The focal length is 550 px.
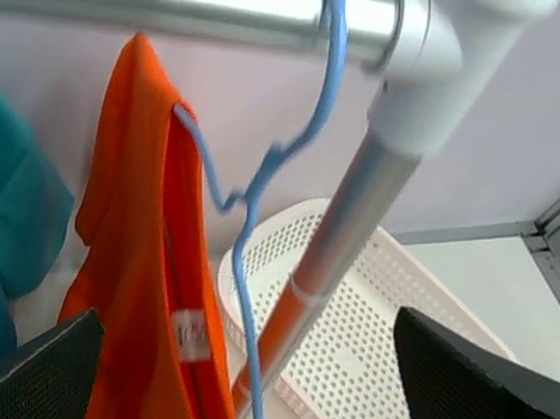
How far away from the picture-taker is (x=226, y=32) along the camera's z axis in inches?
5.04

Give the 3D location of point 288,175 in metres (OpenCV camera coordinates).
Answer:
(0.009, -0.037, 0.634)

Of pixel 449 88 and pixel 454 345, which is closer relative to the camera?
pixel 454 345

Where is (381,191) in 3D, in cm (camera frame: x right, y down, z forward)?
(3.5, -0.6, 19.3)

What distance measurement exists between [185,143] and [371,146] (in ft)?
0.406

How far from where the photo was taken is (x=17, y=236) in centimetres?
45.0

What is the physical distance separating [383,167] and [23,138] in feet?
1.086

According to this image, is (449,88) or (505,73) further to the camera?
(505,73)

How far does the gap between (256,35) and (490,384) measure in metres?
0.089

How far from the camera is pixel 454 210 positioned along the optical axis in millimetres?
824

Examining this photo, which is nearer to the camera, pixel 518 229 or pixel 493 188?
pixel 493 188

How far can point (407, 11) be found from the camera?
13.5 centimetres

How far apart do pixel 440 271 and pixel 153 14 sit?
0.738m

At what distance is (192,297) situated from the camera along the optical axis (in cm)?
27.7

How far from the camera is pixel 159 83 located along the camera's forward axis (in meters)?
0.300

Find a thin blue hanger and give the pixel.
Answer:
[244, 236]

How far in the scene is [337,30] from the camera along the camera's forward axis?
0.421 ft

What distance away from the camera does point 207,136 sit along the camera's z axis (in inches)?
21.23
